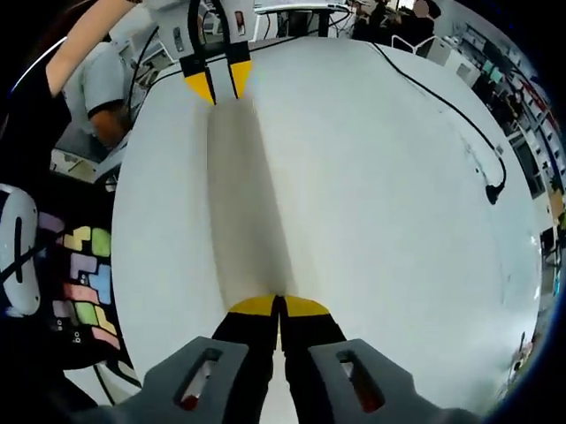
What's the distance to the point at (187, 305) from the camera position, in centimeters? 14.3 centimeters
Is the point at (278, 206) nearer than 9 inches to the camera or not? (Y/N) Y
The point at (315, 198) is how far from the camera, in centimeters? 17.3 centimeters
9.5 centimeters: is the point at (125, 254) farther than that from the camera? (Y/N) Y
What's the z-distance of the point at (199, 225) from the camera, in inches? 6.6 inches
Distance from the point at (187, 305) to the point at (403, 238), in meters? 0.219 meters
